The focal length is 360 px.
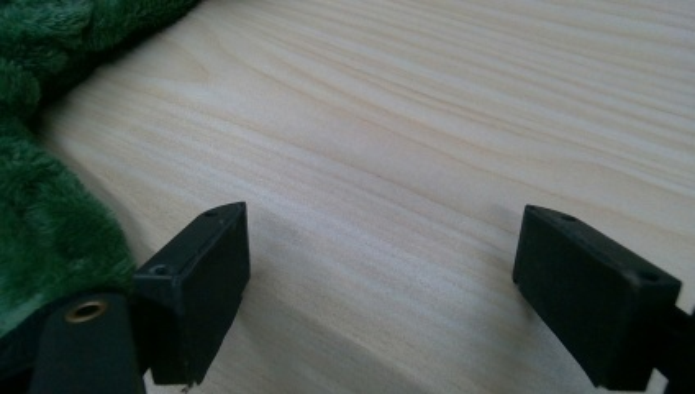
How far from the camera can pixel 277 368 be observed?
9.2 centimetres

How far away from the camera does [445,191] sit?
4.63 inches

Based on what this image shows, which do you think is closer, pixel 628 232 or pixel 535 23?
pixel 628 232

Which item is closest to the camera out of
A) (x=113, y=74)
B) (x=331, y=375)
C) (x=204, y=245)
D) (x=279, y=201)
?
(x=204, y=245)

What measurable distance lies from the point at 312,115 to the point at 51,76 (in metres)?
0.10

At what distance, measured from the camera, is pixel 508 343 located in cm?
9.5

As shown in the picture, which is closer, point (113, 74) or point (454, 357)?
point (454, 357)

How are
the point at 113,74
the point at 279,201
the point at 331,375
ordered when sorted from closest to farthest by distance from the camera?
the point at 331,375
the point at 279,201
the point at 113,74

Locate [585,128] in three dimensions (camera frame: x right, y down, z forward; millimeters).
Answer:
(88, -25, 130)

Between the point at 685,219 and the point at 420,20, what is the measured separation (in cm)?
12.4

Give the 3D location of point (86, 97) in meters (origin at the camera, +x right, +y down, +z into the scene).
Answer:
(-0.102, -0.038, 0.138)

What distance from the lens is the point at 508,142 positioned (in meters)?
0.13

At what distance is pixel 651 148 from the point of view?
12.5cm

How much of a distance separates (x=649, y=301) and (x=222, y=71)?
0.488 ft

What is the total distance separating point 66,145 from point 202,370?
0.11m

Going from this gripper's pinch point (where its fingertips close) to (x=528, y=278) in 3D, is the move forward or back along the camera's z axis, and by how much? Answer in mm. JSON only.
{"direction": "back", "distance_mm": 28}

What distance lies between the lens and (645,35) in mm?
155

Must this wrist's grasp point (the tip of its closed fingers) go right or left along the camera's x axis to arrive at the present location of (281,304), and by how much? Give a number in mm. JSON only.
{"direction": "left", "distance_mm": 27}

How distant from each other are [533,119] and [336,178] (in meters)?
0.08

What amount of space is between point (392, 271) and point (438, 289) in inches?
0.55

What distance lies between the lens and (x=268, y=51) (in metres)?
0.15

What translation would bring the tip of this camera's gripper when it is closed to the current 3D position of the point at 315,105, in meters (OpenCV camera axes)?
(-0.021, -0.041, 0.023)

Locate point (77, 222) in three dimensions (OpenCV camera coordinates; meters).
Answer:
(-0.067, 0.006, 0.088)

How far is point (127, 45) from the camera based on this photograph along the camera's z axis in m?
0.15

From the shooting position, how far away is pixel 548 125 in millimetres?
131

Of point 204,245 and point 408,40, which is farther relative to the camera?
point 408,40

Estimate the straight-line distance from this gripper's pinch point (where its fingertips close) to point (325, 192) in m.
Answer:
0.02
